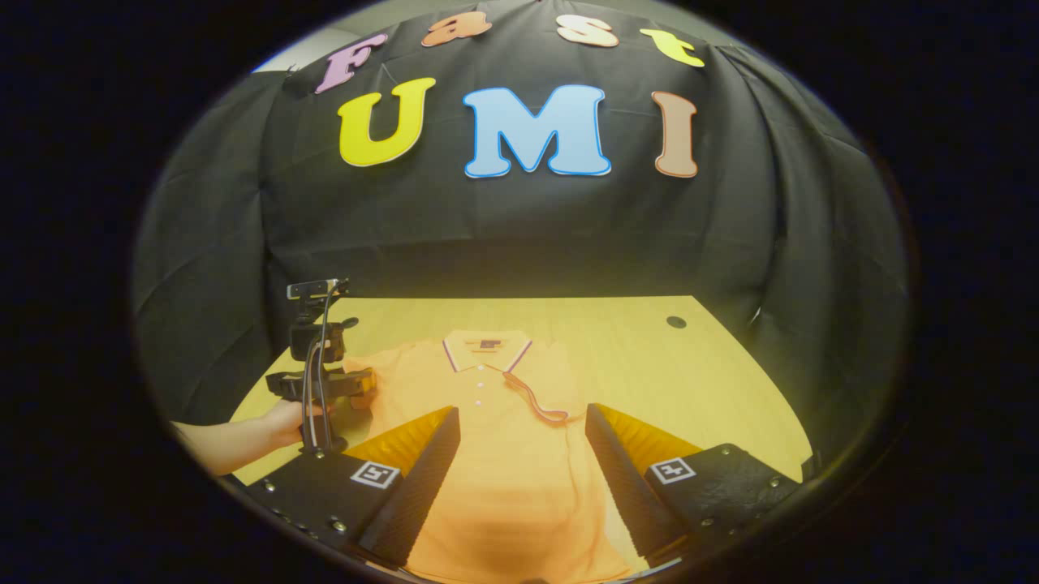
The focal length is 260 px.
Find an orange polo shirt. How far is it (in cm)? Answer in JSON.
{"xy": [542, 489], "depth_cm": 23.0}
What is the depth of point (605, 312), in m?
0.602
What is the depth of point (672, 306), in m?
0.612
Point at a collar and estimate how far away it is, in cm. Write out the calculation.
Position in the image: (506, 343)
Endpoints: (445, 351), (526, 351)
Size in pixels = 526 − 445 = 81 px
Real size ≈ 15.5 cm
Distance = focal length × real size ÷ size in pixels = 260 × 15.5 ÷ 81 = 49.8 cm
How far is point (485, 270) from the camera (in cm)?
65.6
